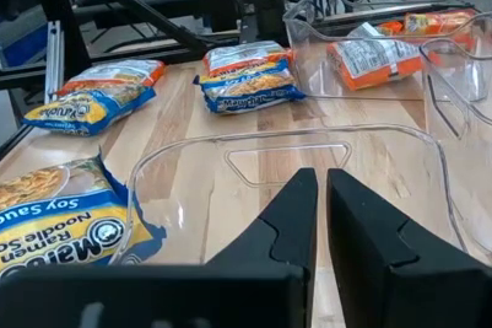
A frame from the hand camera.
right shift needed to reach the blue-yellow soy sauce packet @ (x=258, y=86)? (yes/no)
No
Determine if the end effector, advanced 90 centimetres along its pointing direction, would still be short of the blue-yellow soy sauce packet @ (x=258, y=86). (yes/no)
No
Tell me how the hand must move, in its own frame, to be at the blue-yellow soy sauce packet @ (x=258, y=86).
4.5 centimetres to the left / 8.7 centimetres down / 40.0 centimetres forward
